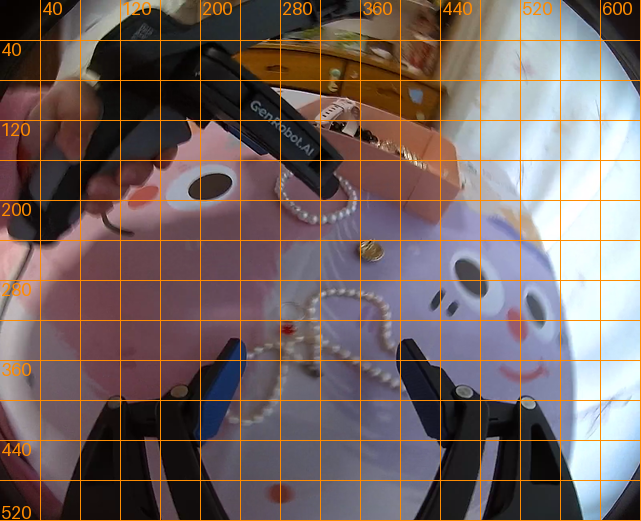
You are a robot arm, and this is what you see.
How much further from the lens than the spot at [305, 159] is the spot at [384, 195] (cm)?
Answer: about 11.6 centimeters
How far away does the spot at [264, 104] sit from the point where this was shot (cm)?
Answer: about 8.1 centimeters
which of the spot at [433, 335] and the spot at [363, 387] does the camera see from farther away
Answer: the spot at [433, 335]
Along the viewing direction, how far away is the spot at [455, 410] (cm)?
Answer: about 6.3 centimeters
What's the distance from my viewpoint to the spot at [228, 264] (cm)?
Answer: about 16.1 centimeters
